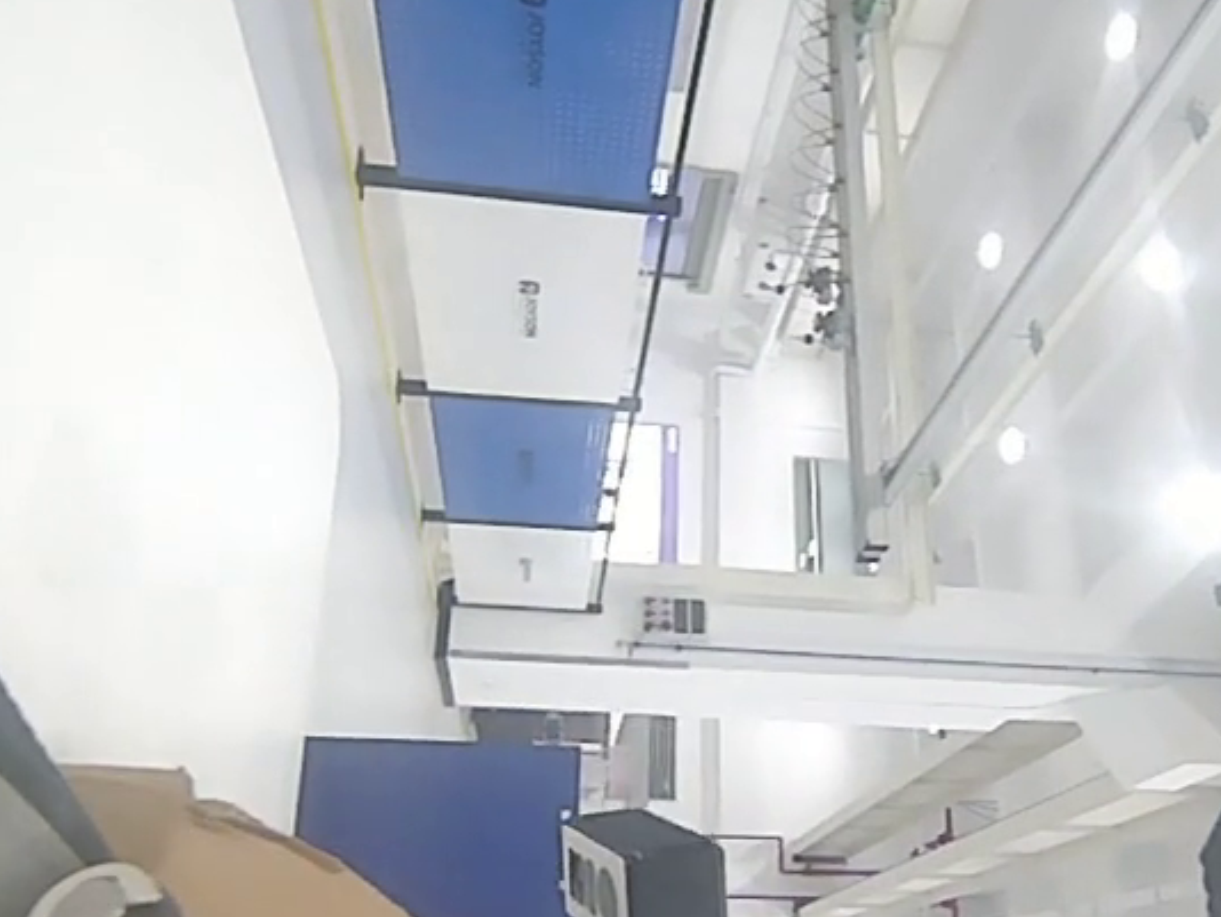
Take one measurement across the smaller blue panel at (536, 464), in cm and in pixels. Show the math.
Physical size: about 82.3 cm
Endpoints: (434, 456), (608, 470)
Size in the image = sqrt((608 - 434)^2 + (470 - 456)^2) = 175 px
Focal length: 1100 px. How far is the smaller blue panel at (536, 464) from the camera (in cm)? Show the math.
Depth = focal length * physical size / size in the image = 1100 * 82.3 / 175 = 517.3 cm
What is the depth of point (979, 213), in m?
6.224
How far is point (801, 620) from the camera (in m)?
6.352
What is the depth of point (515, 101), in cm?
338.8
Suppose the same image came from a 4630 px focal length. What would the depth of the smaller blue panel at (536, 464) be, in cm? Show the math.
Depth = focal length * physical size / size in the image = 4630 * 82.3 / 175 = 2177.4 cm
